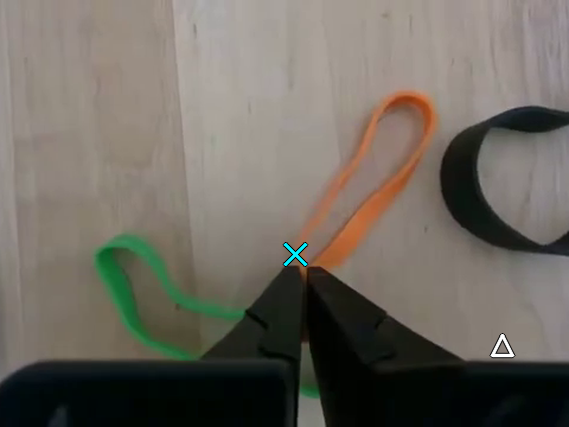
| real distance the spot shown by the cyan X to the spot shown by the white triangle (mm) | 73 |
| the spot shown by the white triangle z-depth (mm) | 125 |
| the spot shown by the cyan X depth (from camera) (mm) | 116 |
